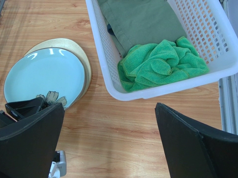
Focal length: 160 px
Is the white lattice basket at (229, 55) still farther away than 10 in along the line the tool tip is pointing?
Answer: no
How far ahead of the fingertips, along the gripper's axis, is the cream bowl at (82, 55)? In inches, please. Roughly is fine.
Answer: 10 in
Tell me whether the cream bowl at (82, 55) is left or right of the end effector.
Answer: left
